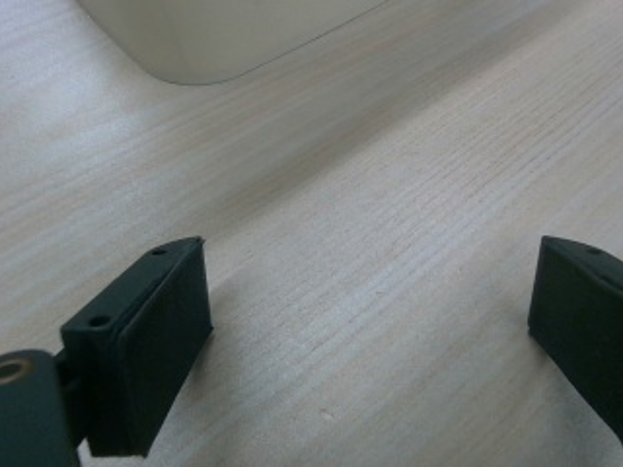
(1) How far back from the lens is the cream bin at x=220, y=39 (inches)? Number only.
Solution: 5.3
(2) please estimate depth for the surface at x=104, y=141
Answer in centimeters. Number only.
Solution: 13.8
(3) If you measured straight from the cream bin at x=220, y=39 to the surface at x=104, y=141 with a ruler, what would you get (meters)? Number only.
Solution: 0.049
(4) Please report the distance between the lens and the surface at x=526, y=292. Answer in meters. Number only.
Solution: 0.107
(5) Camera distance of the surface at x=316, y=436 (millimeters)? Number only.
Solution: 94
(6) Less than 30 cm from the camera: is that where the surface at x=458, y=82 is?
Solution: Yes.
